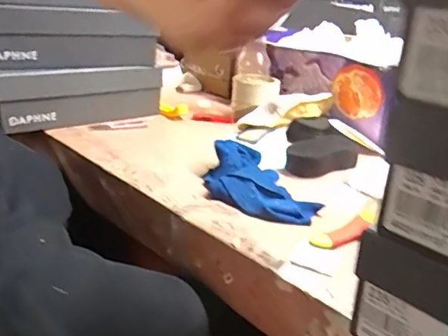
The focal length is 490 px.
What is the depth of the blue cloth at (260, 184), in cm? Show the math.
Opposite edges: (215, 152), (323, 205)
Real size ≈ 15.0 cm
Size in the image = √((323 - 215)² + (205 - 152)²) = 120 px
Distance = focal length · real size / size in the image = 490 · 15.0 / 120 = 61.2 cm
